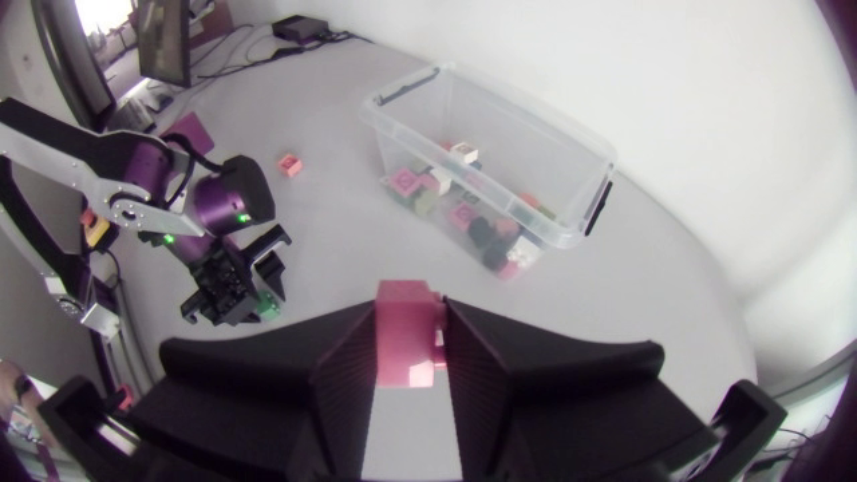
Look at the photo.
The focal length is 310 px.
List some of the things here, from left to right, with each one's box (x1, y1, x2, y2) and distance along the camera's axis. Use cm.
green toy block: [256, 291, 281, 321]; 34.1 cm
clear plastic box: [360, 64, 616, 278]; 46.1 cm
green toy block: [412, 189, 439, 217]; 41.5 cm
white toy block: [428, 167, 453, 195]; 33.6 cm
white toy block: [450, 142, 478, 165]; 47.3 cm
white toy block: [506, 236, 542, 269]; 32.3 cm

